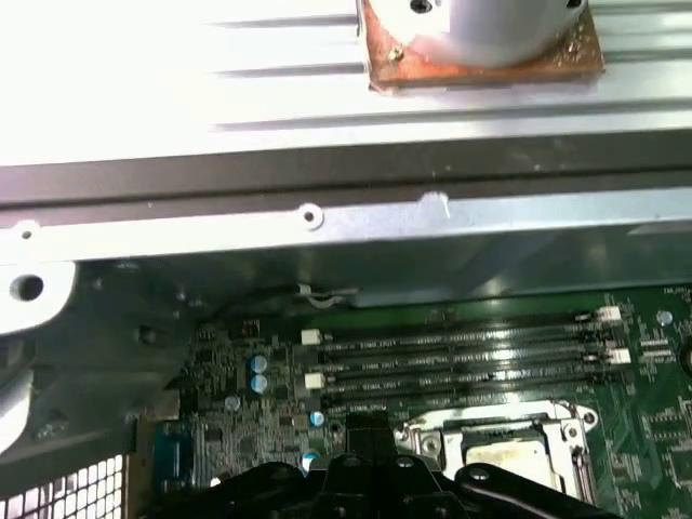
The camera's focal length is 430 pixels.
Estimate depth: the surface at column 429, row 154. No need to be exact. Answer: 8cm
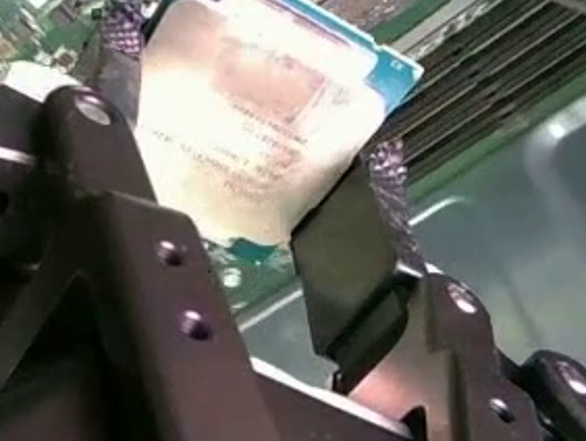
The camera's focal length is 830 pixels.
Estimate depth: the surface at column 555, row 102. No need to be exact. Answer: 29cm
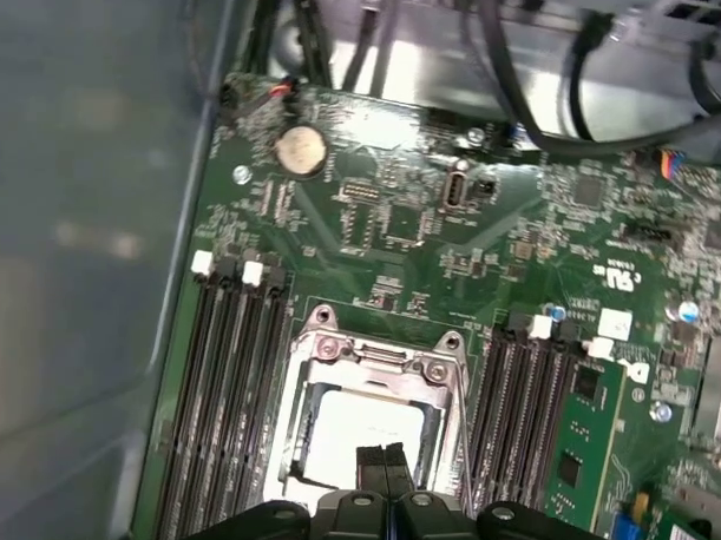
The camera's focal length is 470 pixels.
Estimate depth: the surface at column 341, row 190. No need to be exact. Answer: 20cm
